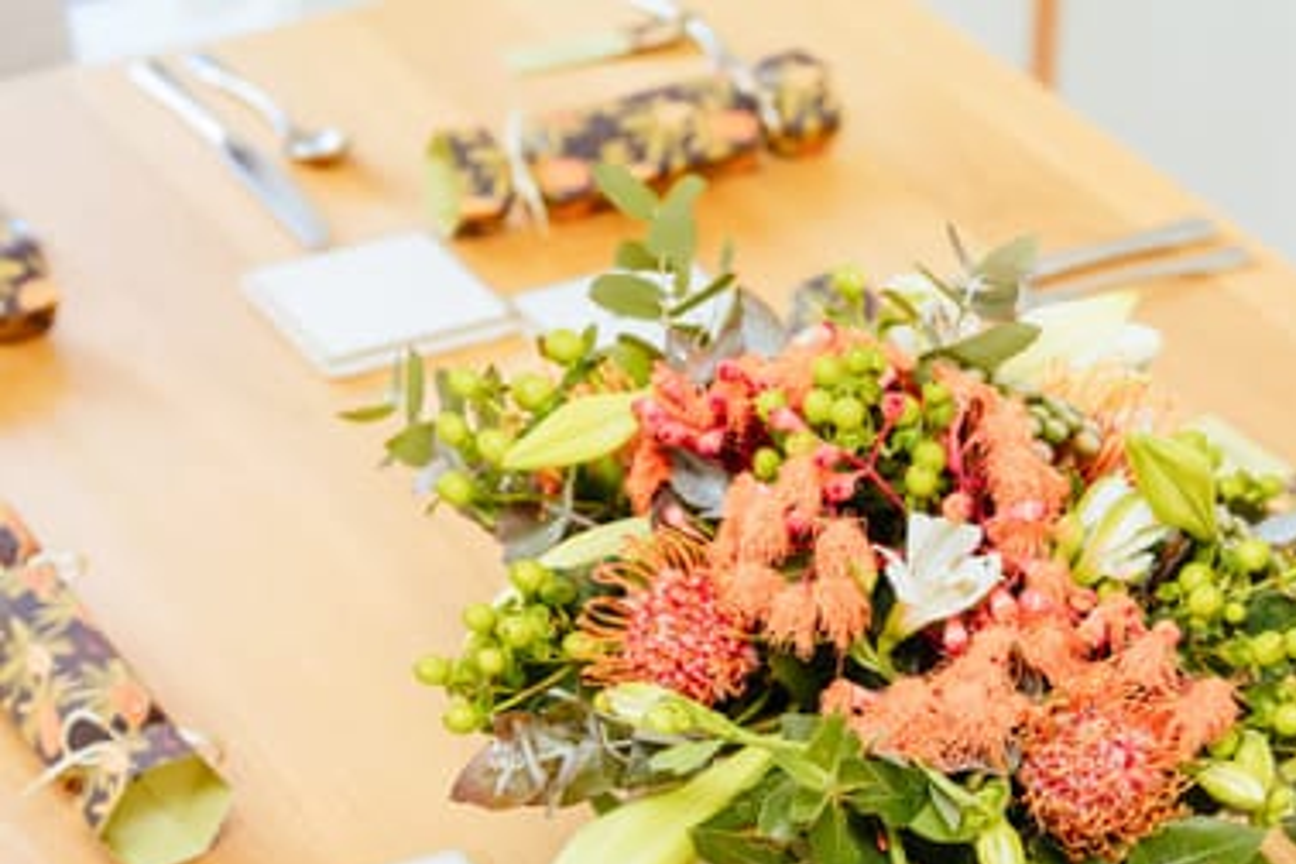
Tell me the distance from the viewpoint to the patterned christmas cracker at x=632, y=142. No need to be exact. ~2.4 metres
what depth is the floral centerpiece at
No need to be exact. ~1.7 metres
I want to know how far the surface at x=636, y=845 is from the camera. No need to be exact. ~1.7 metres
